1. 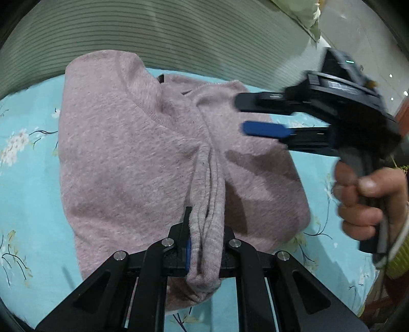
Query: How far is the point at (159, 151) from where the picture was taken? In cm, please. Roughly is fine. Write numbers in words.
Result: twelve centimetres
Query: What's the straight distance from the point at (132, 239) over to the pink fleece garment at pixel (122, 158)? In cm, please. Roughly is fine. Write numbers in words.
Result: six centimetres
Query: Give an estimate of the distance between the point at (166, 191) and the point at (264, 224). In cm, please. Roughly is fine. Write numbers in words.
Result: nine centimetres
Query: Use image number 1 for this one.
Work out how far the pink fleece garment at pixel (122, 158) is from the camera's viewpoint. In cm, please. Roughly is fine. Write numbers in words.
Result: twelve centimetres
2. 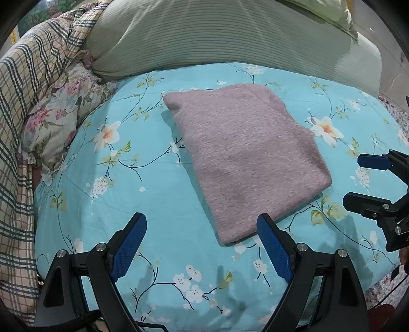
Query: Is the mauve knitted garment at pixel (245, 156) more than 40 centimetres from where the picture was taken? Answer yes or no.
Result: no
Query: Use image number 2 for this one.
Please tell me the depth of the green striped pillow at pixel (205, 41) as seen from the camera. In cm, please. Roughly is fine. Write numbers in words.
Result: thirty-seven centimetres
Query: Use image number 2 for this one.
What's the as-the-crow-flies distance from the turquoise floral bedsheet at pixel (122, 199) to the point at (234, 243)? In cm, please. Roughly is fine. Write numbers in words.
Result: twenty-one centimetres
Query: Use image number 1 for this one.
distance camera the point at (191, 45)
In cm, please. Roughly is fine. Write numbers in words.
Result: twenty-four centimetres
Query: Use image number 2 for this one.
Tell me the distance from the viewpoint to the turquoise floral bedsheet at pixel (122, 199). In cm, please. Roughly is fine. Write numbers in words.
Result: twenty-six centimetres
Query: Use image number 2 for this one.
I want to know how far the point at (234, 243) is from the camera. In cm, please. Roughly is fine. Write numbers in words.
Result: twenty-one centimetres
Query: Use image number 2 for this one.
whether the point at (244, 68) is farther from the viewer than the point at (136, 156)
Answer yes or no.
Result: yes
